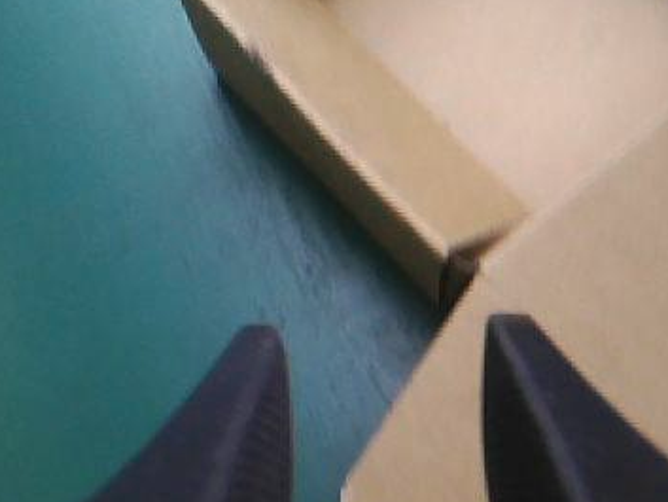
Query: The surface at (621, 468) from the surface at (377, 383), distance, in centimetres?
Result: It's about 35.5 cm.
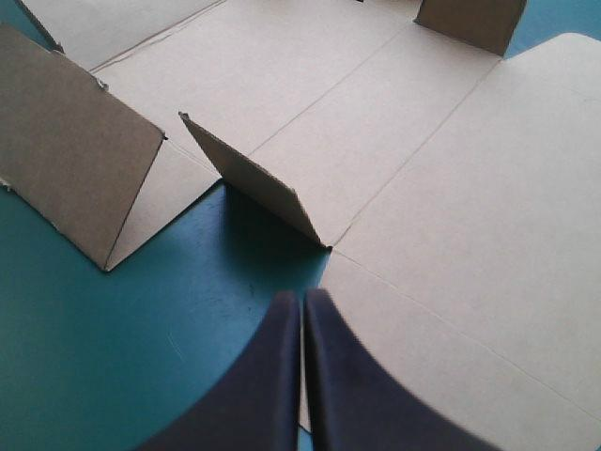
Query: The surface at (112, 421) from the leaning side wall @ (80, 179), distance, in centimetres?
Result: It's about 15.9 cm.
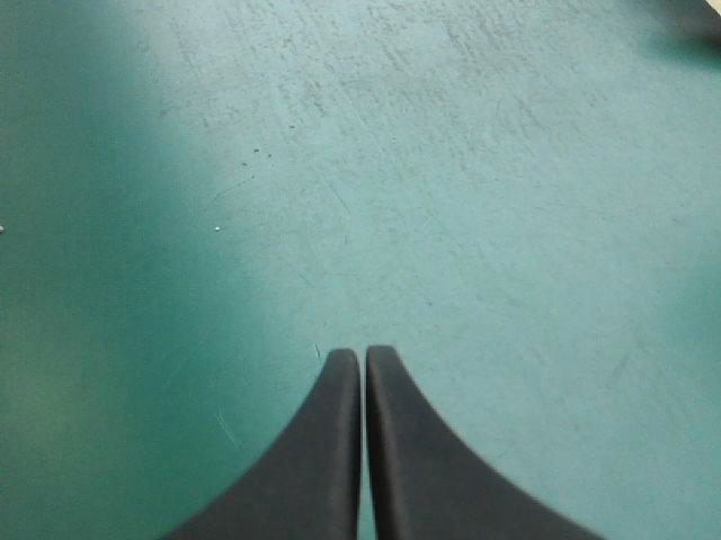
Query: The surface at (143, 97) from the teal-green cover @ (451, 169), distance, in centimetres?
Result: It's about 22.5 cm.
